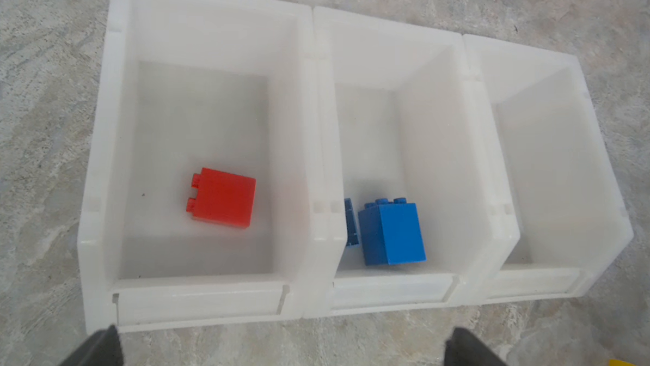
To give the binned blue lego at (390,229) more sideways clearance from the binned red lego at (223,203), which way should the binned blue lego at (390,229) be slid in the image, left or right?
Answer:
right
Starting at the binned red lego at (223,203) and applying the offset to the binned blue lego at (390,229) twice, on which side of the binned blue lego at (390,229) do you land, right or left?
Answer:
right
